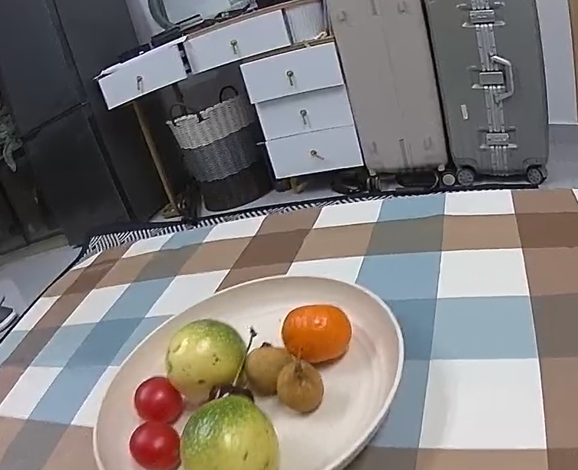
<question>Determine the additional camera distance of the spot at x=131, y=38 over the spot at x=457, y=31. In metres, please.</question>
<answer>about 0.77 m</answer>
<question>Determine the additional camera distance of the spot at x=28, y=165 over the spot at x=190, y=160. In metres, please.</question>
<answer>about 0.36 m</answer>
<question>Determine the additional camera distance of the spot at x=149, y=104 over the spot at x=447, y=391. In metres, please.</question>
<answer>about 1.77 m</answer>
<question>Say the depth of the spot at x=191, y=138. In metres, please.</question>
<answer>about 1.82 m</answer>
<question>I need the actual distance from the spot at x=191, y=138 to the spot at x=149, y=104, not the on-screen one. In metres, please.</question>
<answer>about 0.38 m</answer>
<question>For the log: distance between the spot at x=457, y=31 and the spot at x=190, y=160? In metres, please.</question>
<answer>about 1.12 m</answer>
